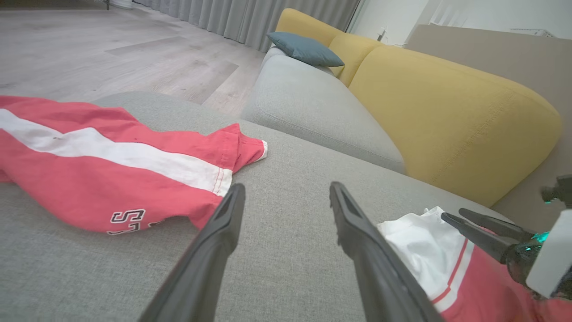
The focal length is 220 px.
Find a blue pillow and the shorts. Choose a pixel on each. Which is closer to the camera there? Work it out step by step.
Blue pillow: at (306, 48), depth ≈ 156.5 cm
Shorts: at (89, 152), depth ≈ 19.4 cm
Compare the depths: 19.4 < 156.5
Closer: shorts
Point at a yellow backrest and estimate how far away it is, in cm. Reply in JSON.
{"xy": [447, 116], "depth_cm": 68.4}
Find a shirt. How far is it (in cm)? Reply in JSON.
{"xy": [424, 251], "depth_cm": 26.5}
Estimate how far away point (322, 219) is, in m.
0.27
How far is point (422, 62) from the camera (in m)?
0.92
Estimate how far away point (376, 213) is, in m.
0.32
